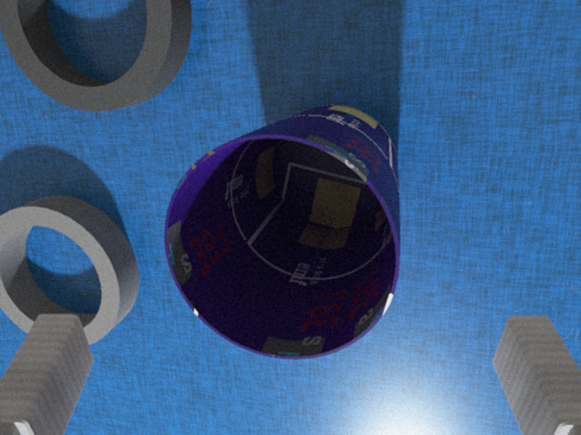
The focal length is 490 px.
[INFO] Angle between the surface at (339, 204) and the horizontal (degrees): 0
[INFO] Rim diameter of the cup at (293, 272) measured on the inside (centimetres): 7.7
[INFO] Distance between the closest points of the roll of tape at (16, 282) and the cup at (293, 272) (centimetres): 11.0
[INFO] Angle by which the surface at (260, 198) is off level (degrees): 88
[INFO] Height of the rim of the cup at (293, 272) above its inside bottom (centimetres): 12.0
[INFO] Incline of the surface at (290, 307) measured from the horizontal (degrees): 88
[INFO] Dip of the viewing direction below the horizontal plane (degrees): 67
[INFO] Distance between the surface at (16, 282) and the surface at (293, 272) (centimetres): 22.1
